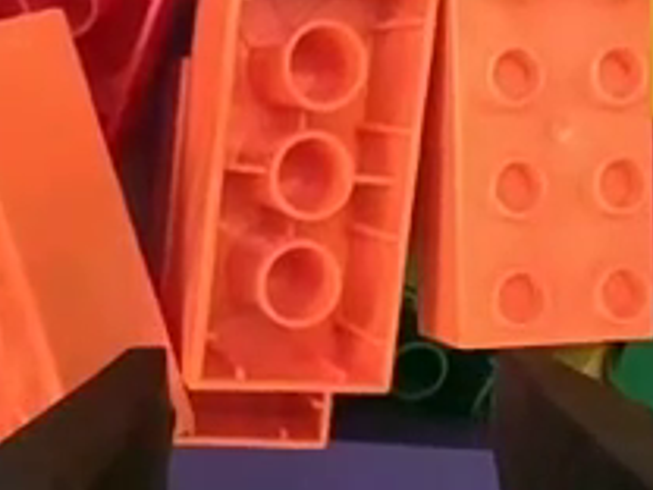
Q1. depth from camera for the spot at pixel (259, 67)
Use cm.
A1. 14.5 cm

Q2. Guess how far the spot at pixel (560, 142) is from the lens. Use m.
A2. 0.158 m

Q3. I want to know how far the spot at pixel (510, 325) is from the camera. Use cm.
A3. 15.6 cm

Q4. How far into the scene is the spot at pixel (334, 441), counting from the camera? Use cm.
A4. 18.4 cm

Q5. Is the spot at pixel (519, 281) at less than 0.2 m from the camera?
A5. yes

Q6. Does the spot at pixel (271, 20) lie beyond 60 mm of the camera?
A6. yes

